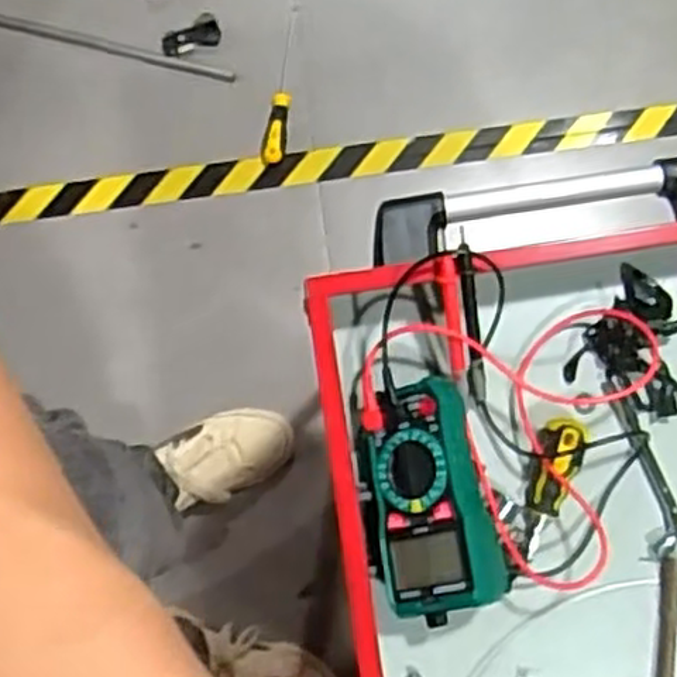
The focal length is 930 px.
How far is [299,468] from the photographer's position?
1.284m

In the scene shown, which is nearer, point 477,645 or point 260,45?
point 477,645

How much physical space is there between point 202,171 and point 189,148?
3.7cm

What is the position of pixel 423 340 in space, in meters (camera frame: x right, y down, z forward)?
(0.059, 0.001, 0.642)

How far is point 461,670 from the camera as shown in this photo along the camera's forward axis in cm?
62.0

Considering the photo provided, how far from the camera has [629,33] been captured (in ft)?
4.249

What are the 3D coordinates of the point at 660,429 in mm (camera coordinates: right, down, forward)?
(217, 61, 626)

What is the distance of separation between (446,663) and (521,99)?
90.3 cm

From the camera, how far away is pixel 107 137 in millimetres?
1345

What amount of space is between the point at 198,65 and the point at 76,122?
192 millimetres

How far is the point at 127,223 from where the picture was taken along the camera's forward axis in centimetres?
133.0

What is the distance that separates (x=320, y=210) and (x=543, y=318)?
713mm

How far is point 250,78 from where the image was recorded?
1.321m

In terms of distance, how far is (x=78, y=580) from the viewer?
0.255 m

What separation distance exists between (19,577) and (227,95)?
1147 millimetres

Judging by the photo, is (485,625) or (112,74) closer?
(485,625)

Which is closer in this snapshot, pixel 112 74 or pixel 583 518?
pixel 583 518

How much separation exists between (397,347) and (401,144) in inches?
29.06

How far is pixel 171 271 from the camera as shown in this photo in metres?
1.348

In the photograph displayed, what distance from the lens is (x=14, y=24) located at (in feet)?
4.442

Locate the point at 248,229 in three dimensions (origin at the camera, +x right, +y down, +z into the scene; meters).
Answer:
(-0.127, -0.156, 1.326)
